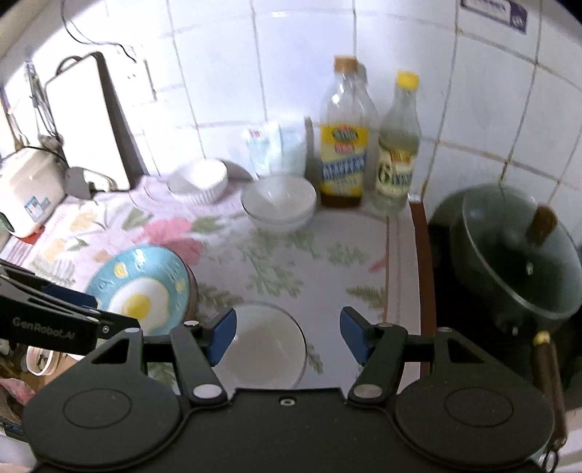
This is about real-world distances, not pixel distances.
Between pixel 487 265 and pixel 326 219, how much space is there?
0.281m

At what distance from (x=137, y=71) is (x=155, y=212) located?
0.310 m

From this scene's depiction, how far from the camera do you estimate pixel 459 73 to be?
283mm

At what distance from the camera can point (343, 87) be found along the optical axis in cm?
33.7

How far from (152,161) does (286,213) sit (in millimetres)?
388

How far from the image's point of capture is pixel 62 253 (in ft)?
1.580

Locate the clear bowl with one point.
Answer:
(260,349)

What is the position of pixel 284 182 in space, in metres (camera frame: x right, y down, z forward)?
(-0.005, -0.122, 0.461)

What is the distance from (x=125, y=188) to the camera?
583 millimetres

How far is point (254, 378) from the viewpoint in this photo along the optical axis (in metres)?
0.303

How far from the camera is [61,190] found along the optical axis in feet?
2.005

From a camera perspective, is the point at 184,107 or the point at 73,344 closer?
the point at 73,344

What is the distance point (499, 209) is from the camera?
0.354 meters

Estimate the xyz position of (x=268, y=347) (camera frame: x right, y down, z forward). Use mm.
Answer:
(-23, 120, 328)

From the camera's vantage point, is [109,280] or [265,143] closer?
[109,280]

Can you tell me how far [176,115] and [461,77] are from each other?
0.531 m

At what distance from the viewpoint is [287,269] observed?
40.7 centimetres

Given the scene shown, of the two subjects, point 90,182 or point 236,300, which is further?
point 90,182
